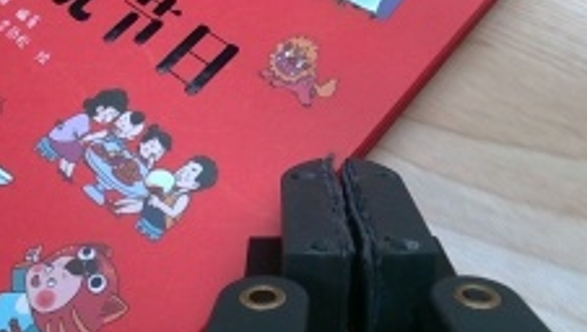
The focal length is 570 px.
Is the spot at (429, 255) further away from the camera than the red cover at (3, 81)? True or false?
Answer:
false
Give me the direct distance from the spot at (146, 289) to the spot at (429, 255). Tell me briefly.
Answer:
The distance of the spot at (146, 289) from the spot at (429, 255) is about 44 millimetres.
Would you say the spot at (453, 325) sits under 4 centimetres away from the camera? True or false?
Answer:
false
